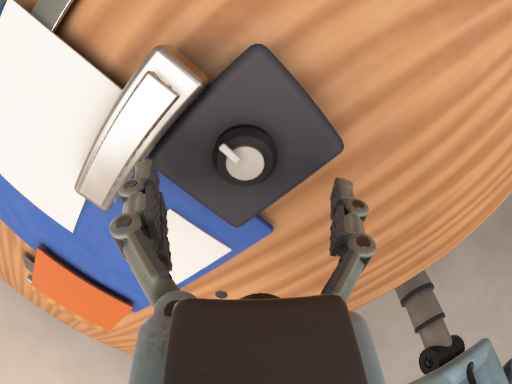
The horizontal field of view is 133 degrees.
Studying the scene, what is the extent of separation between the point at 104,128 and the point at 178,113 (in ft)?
0.198

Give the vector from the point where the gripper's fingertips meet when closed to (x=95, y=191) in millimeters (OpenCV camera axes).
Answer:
(-133, 3, 10)

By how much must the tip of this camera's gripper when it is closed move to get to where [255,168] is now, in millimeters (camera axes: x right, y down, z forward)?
(5, -13, 6)

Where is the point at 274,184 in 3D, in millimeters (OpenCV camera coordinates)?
(15, -6, 181)

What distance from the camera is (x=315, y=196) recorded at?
0.232m

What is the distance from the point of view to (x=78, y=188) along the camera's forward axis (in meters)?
0.160

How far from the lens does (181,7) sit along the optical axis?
12.1 centimetres

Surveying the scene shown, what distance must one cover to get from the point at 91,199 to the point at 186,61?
14.3cm

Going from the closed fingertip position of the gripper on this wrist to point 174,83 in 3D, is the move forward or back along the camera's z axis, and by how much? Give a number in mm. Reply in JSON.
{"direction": "back", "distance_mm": 24}

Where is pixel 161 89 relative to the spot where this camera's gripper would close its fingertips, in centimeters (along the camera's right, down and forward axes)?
(-5.2, -6.0, -3.0)

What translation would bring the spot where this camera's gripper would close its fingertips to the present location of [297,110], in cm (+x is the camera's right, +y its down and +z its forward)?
(3.5, -5.4, 0.0)

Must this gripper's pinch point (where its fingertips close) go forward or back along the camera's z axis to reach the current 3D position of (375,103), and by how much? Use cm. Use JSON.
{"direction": "forward", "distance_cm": 2.7}

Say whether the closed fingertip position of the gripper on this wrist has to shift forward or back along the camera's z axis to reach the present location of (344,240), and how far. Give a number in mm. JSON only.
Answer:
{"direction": "back", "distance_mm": 42}

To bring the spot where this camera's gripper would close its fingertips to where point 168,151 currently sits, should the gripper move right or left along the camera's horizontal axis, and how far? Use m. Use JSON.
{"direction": "left", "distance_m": 0.062}

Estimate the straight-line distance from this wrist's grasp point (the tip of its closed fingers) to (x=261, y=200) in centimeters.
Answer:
4.7

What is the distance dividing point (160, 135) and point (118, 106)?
39mm

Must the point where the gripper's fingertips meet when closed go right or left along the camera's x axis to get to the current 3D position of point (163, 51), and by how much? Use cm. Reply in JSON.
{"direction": "left", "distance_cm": 5.2}

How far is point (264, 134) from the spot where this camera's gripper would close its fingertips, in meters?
0.038

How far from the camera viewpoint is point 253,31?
0.452 ft

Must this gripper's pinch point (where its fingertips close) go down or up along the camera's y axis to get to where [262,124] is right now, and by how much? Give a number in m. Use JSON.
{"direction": "up", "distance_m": 0.045}
